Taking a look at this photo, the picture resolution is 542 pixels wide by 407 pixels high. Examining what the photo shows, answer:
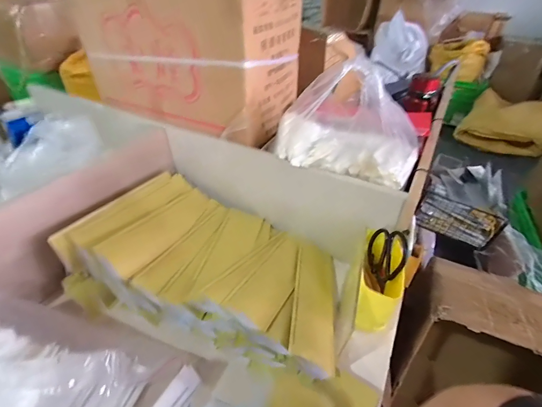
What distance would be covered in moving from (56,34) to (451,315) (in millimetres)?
1776

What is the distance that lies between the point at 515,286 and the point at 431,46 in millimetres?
1896

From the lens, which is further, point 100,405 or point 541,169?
point 541,169

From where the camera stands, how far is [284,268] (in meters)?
0.56

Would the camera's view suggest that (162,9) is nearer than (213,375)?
No

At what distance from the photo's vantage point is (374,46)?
83.70 inches

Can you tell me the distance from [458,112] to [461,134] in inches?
8.40

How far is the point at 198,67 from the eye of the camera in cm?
58.4

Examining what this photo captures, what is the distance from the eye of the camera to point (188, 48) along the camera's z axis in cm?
58.5

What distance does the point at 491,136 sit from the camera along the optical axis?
6.725 feet

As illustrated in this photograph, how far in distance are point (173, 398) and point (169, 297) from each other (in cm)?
13.9

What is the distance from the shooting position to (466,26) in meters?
2.10

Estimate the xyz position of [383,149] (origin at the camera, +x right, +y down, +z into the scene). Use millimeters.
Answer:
(186, -90, 504)

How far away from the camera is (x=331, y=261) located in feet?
2.08

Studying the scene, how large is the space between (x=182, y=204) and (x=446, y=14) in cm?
217.6

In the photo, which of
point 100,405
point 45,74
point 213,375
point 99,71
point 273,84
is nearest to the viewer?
point 100,405

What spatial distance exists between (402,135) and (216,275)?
0.40m

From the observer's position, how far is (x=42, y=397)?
351 mm

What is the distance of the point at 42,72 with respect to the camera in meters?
1.39

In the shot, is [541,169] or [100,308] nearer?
[100,308]

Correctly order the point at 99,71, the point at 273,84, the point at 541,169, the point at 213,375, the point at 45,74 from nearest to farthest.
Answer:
1. the point at 213,375
2. the point at 273,84
3. the point at 99,71
4. the point at 541,169
5. the point at 45,74

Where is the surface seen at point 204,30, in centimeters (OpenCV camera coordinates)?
(-12.0, -31.3, 55.3)

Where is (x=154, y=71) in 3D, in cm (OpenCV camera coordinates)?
(-24.3, -27.7, 63.8)
